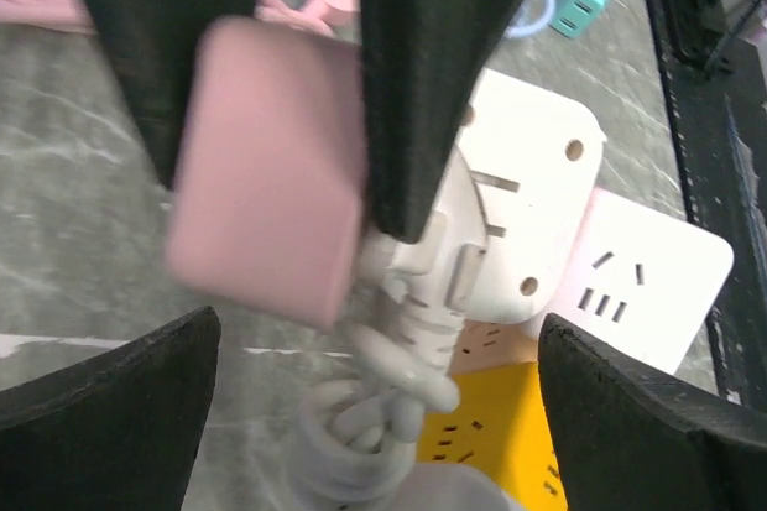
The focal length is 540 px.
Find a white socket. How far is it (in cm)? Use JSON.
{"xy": [527, 194], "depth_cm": 14.4}
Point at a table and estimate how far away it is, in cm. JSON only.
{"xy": [1, 244], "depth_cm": 23.5}
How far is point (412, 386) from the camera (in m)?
0.103
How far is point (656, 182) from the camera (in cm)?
40.6
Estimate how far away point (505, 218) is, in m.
0.145
